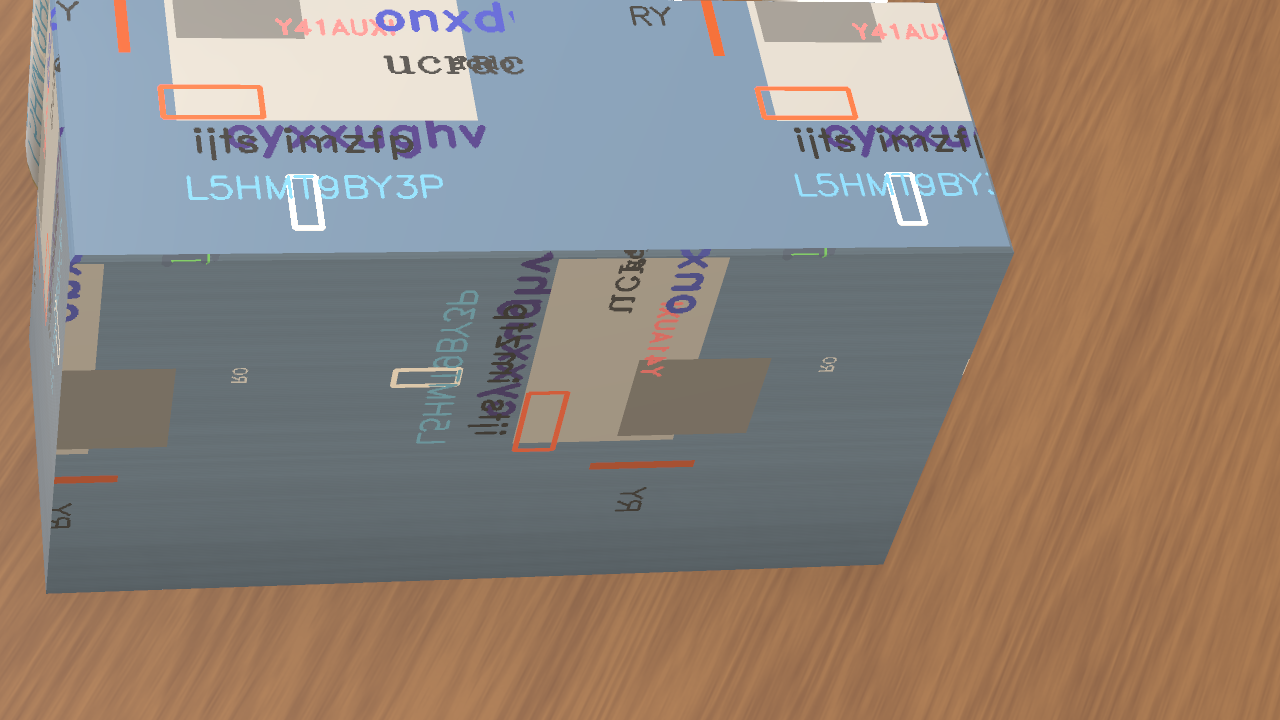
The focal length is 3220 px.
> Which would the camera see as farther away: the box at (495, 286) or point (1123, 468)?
point (1123, 468)
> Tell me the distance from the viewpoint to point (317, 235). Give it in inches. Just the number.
20.9
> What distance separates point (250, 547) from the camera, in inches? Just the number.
23.2
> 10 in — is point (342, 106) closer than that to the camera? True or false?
false
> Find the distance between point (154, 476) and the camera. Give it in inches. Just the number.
22.3
